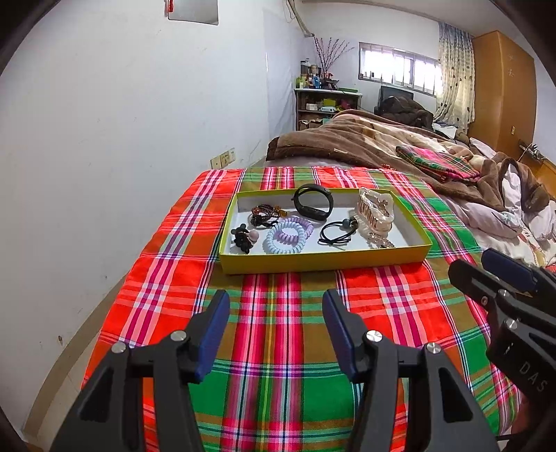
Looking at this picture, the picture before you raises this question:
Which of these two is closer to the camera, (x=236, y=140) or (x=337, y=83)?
(x=236, y=140)

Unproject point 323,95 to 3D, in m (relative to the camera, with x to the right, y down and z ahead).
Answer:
(0.566, -1.657, 2.022)

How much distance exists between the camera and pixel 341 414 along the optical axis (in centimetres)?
12.6

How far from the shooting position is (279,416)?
0.130m

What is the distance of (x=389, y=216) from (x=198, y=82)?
44.73 inches

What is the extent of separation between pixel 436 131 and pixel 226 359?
278.4 cm

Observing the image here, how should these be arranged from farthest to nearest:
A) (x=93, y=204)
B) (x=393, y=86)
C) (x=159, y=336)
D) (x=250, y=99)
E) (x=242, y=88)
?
(x=393, y=86)
(x=250, y=99)
(x=242, y=88)
(x=93, y=204)
(x=159, y=336)

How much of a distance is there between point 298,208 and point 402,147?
0.711 meters

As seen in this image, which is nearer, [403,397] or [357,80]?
[403,397]

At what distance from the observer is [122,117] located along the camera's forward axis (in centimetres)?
57.5

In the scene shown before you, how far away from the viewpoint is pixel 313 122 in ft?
7.157

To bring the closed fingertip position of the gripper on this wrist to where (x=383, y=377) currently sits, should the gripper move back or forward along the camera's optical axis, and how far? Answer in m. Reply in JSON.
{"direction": "back", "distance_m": 0.078}

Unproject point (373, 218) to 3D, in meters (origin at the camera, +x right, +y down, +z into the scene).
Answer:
(0.145, -0.030, 0.292)

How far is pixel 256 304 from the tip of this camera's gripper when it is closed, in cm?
10.2

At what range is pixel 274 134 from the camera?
1.834 meters

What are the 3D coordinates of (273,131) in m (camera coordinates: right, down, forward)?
(-0.011, -0.995, 1.804)

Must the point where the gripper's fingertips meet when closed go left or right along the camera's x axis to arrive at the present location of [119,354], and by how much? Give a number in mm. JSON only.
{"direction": "left", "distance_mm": 61}

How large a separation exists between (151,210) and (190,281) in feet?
2.670

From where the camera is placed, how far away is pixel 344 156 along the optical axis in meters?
0.547

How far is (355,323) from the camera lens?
84mm

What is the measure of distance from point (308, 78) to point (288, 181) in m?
2.343

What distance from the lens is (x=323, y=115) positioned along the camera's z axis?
2130 mm

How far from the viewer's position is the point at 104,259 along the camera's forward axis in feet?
2.234

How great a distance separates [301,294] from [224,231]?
0.403ft

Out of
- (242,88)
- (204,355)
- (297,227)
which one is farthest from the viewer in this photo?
(242,88)

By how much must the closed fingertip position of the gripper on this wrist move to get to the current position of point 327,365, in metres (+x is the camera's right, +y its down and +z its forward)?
(0.049, 0.081, 0.036)
